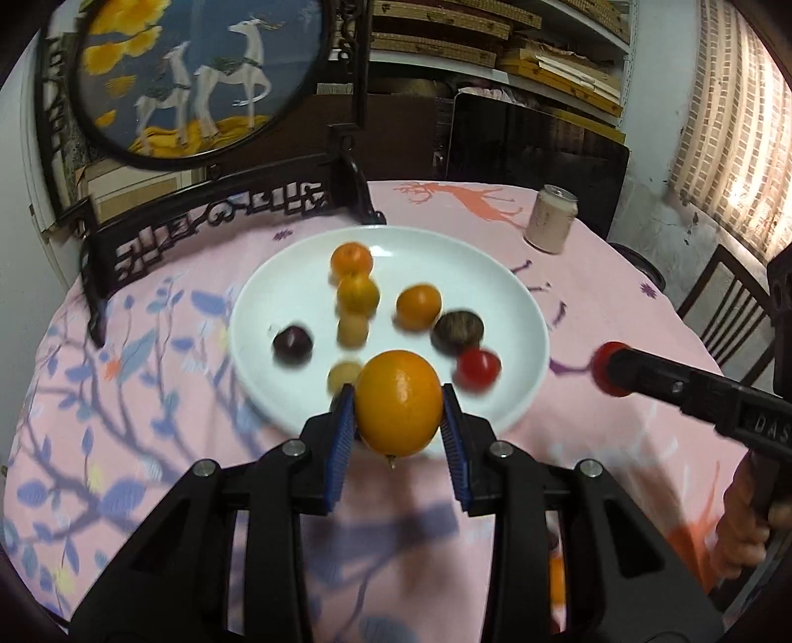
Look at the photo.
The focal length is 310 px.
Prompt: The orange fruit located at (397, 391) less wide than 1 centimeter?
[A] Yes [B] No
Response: B

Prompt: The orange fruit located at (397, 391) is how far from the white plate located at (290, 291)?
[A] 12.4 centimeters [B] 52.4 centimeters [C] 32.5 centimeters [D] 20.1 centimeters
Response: D

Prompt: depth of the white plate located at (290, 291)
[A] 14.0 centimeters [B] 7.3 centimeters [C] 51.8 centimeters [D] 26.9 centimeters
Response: D

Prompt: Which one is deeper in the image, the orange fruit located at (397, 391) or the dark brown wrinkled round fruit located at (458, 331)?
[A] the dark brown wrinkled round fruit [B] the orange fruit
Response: A

